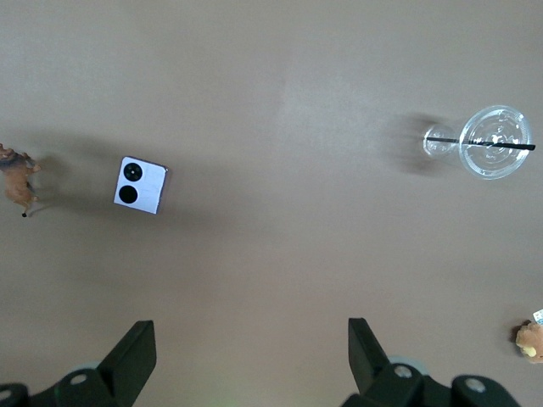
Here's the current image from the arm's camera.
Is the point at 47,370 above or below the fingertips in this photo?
below
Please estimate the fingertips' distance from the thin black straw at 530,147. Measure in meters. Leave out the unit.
0.415
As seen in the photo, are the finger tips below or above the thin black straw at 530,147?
below
